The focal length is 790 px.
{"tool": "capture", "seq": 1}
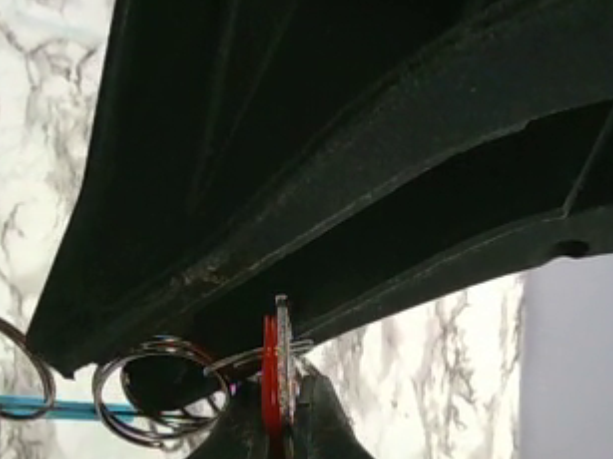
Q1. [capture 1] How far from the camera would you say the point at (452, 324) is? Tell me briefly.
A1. The point at (452, 324) is at a depth of 72.7 cm.

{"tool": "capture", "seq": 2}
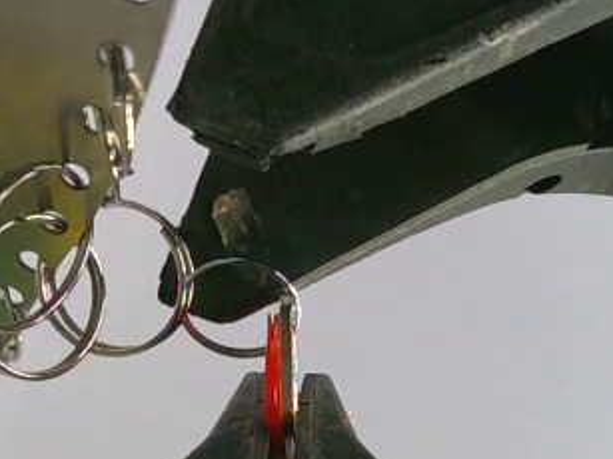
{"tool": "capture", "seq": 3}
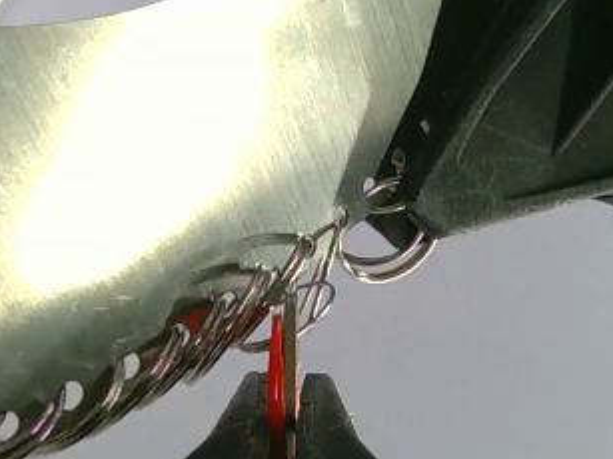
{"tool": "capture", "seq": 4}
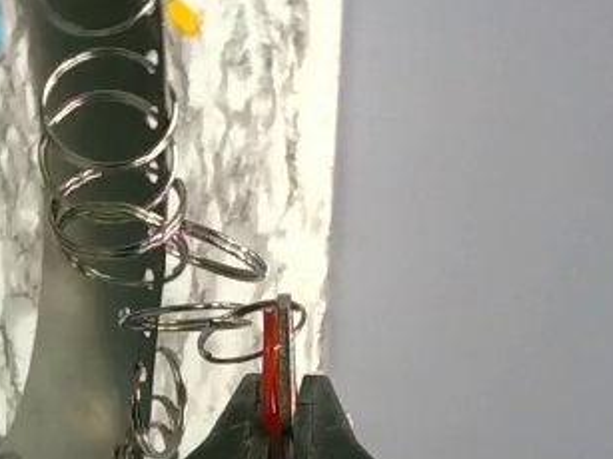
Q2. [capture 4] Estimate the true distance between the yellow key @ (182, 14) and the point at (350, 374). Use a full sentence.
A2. A straight line from the yellow key @ (182, 14) to the point at (350, 374) would be 41.6 cm long.

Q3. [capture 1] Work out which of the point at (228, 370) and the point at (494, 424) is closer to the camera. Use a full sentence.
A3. Out of the point at (228, 370) and the point at (494, 424), closest to the camera is the point at (228, 370).

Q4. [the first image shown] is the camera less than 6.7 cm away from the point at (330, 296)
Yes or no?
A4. No.

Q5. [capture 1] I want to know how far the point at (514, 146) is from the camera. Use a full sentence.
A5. The point at (514, 146) has a depth from the camera of 12.5 cm.

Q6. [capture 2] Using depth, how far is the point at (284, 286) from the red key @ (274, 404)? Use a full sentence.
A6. The segment joining the point at (284, 286) and the red key @ (274, 404) has a length of 1.9 cm.

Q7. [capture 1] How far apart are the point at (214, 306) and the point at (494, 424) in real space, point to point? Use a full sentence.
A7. A string stretched from the point at (214, 306) to the point at (494, 424) would measure 68.5 cm.

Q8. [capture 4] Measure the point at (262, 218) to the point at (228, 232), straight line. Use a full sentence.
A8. The vector from the point at (262, 218) to the point at (228, 232) has a length of 5.3 cm.

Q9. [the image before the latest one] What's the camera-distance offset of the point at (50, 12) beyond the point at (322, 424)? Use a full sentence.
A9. The distance from the camera to the point at (50, 12) minus the distance to the point at (322, 424) comes out to 68.1 cm.

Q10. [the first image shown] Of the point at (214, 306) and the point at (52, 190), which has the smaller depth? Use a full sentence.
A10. Of the two, the point at (214, 306) and the point at (52, 190), the one nearest the camera is the point at (214, 306).

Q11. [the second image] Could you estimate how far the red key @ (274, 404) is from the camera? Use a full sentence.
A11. From where the picture was taken, the red key @ (274, 404) is about 11.7 cm away.

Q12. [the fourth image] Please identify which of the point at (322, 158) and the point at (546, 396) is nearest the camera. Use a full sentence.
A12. Checking the point at (322, 158) against the point at (546, 396), the one with less depth is the point at (546, 396).

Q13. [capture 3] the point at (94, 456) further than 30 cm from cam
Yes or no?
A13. Yes.

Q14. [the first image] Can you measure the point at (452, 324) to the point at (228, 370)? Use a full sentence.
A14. distance from the point at (452, 324) to the point at (228, 370) is roughly 61.3 cm

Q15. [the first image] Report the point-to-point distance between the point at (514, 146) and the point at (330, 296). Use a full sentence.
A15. The 3D distance between the point at (514, 146) and the point at (330, 296) comes to 3.9 cm.

